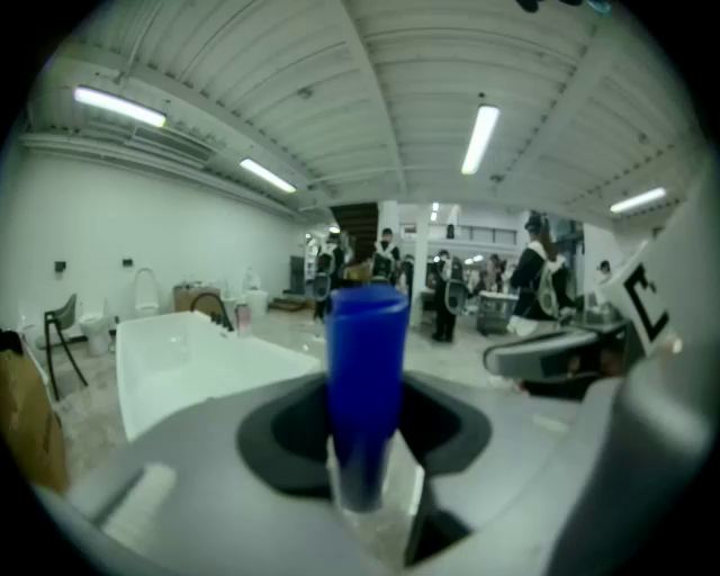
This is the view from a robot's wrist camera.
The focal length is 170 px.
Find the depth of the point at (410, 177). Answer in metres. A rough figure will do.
Maybe 2.85 metres.

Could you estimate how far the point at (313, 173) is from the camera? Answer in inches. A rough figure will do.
Maybe 112 inches.

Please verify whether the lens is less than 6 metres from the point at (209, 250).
yes

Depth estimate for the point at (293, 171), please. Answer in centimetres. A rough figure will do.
The depth is 245 centimetres.

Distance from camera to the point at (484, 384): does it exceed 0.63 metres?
yes

